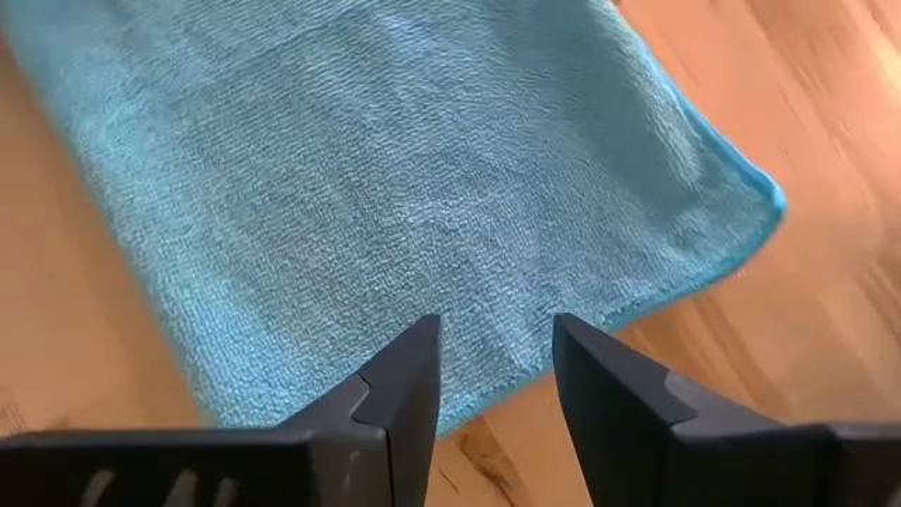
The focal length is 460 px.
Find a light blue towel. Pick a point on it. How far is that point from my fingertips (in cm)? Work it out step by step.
Where the fingertips would meet: at (501, 333), depth ~ 10.9 cm
Light blue towel: at (370, 162), depth ~ 16.4 cm
Forward = object depth - fingertip depth = 16.4 - 10.9 = 5.5 cm
Right of the fingertips ~ -4.1 cm
Down from the fingertips ~ -5.2 cm
Total distance = sqrt(forward**2 + right**2 + down**2) = sqrt(5.5**2 + (-4.1)**2 + (-5.2)**2) = 8.6 cm
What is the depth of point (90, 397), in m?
0.15
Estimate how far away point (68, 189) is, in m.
0.16
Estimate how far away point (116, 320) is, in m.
0.16
